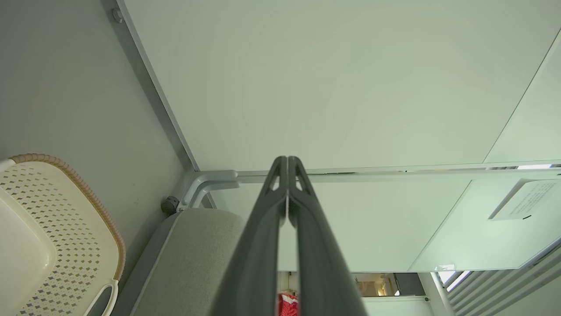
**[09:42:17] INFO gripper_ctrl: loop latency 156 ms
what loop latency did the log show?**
the log showed a loop latency of 156 ms.

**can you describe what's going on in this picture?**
it's a tilted view of an indoor space, with a dark gripper pointing into the middle of the frame. there are big pale panels behind it, a perforated basket in the lower left with a grey padded-looking thing beside it, and a bit of something red near the bottom.

**Is the spot at column 77, row 110 further away from the camera than the spot at column 182, row 255?**
Nope

**Camera-to-spot at column 94, row 60 range?**
Roughly 520 mm

**How far off is the spot at column 427, row 210 from whoever took this picture?**
Roughly 1008 mm

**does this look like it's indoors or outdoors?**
it looks like it's indoors, in a room with plain pale panels.

**Quick one: depth of the pale wall panel near column 328, row 87?**
Roughly 642 mm

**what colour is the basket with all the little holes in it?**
it's a cream or off-white colour.

